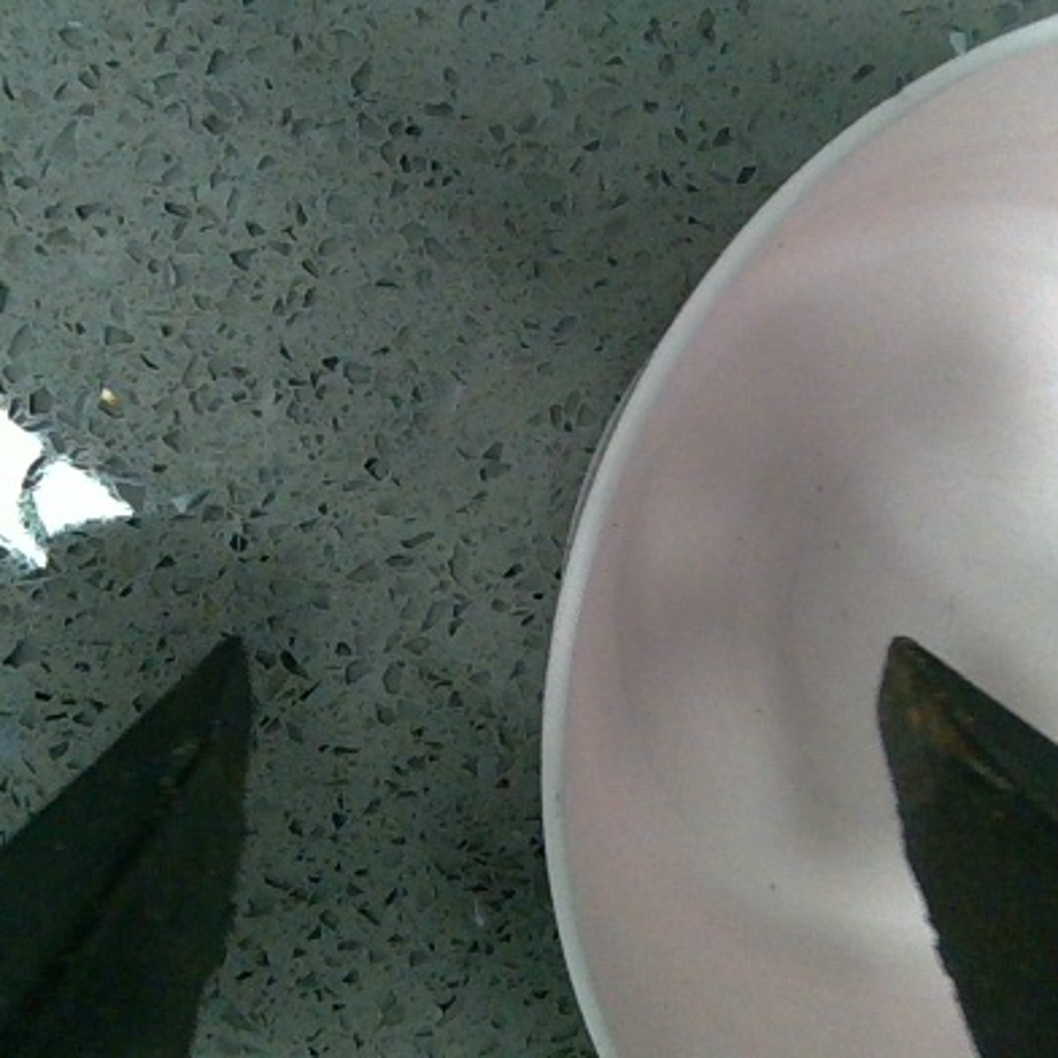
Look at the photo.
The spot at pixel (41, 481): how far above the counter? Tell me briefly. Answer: Its height is 0 mm.
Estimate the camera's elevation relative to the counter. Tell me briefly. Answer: The camera is at 119 mm.
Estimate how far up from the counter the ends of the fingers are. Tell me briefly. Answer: The tips are 22 mm up.
